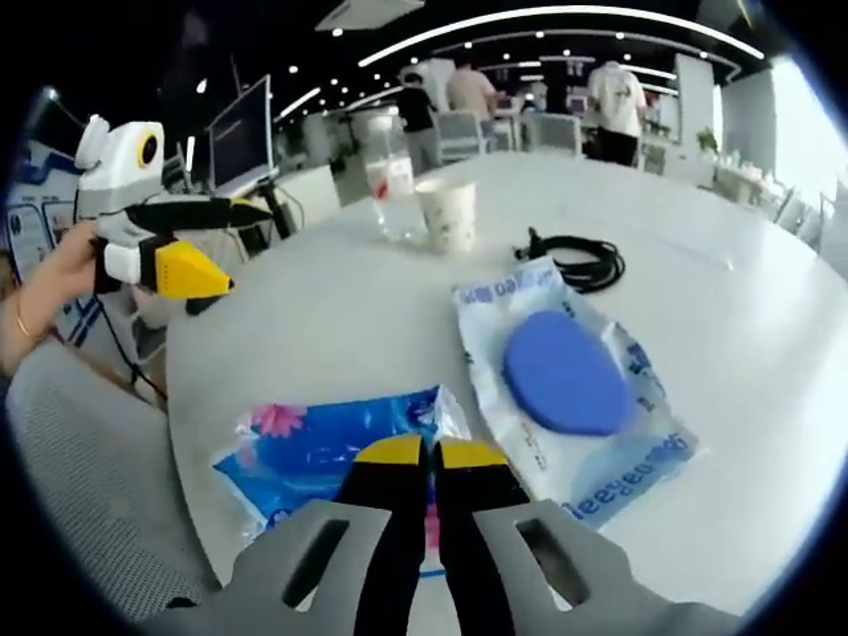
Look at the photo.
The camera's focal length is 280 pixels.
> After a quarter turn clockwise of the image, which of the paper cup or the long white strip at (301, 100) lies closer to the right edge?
the long white strip
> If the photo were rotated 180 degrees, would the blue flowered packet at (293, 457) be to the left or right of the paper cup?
right
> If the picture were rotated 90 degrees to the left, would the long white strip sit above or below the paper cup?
below
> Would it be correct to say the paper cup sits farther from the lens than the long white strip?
no
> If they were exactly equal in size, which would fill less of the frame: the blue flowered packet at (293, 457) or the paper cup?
the paper cup
